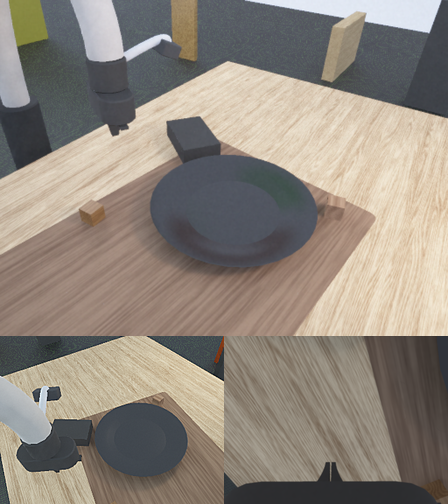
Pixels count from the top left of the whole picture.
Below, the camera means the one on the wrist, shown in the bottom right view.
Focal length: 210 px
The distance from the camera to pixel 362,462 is 9 inches.
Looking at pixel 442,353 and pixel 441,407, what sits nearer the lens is pixel 442,353.
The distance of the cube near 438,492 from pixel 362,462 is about 4 inches.
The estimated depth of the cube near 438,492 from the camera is 9 inches.
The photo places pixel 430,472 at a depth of 10 inches.
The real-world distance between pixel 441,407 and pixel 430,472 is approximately 3 inches.
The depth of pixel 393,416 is 8 inches.
